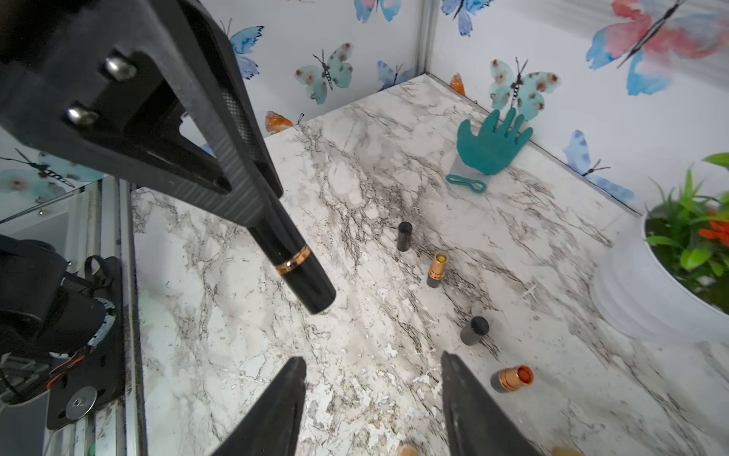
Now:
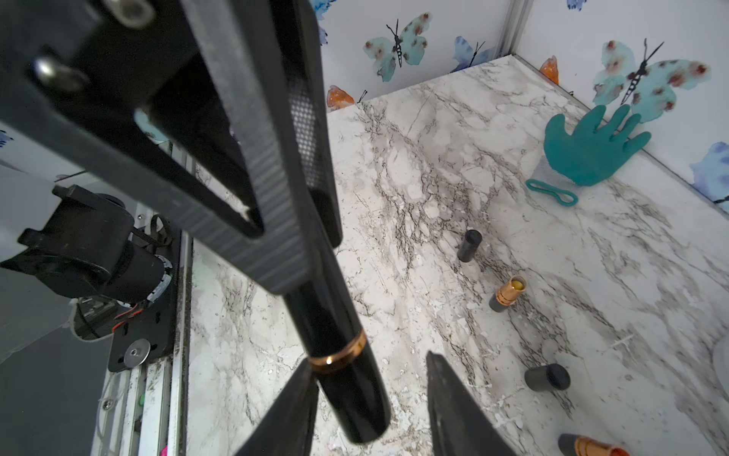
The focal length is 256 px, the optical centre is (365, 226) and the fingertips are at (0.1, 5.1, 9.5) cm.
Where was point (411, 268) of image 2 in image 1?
[359, 265]
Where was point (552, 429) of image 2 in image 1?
[485, 372]
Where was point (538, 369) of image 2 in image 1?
[467, 325]
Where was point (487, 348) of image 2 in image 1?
[429, 319]
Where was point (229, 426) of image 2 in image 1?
[196, 450]
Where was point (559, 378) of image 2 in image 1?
[481, 325]
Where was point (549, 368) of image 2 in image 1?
[473, 320]
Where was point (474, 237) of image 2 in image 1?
[407, 228]
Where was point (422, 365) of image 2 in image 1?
[376, 346]
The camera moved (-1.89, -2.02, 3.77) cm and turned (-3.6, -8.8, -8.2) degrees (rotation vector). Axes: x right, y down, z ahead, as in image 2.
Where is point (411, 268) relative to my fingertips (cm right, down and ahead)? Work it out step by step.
In image 1: (359, 265)
Lens distortion: small
Corrected for the turn = (359, 265) rotated by (3.6, 8.8, 8.2) degrees = (394, 250)
Shift in y = 250 - 268 = -18 px
Pixels from centre = 250 - 226 = 24 px
Depth = (focal length * move down - pixels from centre * move ahead) / shift = (256 * (-2.02) - 24 * 3.77) / (-18) = (-517.12 - 90.48) / (-18) = -607.6 / (-18) = 33.8 cm
Right of the camera: about 6.1 cm
Down from the camera: about 5.2 cm
Offset = (right, down, depth) - fingertips = (6.1, 5.2, 33.8) - (0.1, 5.1, 9.5) = (6.0, 0.1, 24.3) cm
Is that point where the fingertips would close? no
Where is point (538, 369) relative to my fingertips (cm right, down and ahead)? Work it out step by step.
In image 1: (467, 325)
Lens distortion: small
Corrected for the turn = (467, 325) rotated by (3.6, 8.8, 8.2) degrees = (497, 330)
Shift in x = 497 - 538 = -41 px
Pixels from centre = 497 - 365 = 132 px
Depth = (focal length * move right - pixels from centre * move ahead) / shift = (256 * (-1.89) - 132 * 3.77) / (-41) = (-483.84 - 497.64) / (-41) = -981.48 / (-41) = 23.9 cm
Right of the camera: about 16.1 cm
Down from the camera: about 12.5 cm
Offset = (right, down, depth) - fingertips = (16.1, 12.5, 23.9) - (0.1, 5.1, 9.5) = (16.0, 7.4, 14.4) cm
Is that point where the fingertips would close? no
